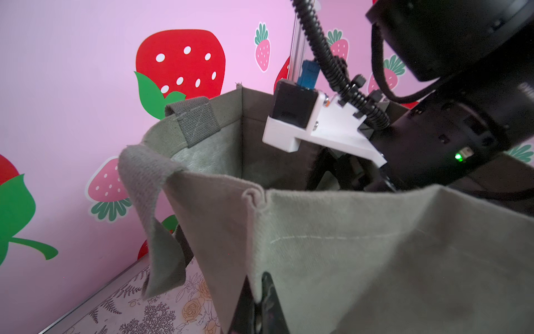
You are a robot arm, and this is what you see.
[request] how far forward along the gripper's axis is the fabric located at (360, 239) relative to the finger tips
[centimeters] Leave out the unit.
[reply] 0.8
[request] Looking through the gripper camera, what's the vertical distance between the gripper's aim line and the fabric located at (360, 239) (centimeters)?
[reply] up by 1.7
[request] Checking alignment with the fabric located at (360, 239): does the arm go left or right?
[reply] right
